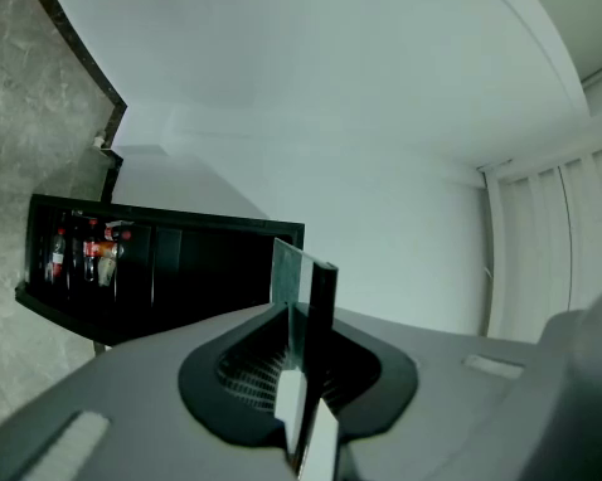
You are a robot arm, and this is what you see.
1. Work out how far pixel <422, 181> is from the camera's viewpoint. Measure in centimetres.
Maybe 112.0 centimetres.
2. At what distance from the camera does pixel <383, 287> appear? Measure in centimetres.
Around 103.6 centimetres.
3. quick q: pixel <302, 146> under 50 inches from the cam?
Yep
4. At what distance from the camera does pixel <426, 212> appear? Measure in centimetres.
It's roughly 112.7 centimetres from the lens.
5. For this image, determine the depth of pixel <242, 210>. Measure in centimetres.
Close to 87.2 centimetres.
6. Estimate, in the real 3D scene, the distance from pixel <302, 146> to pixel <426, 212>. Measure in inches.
35.9 inches
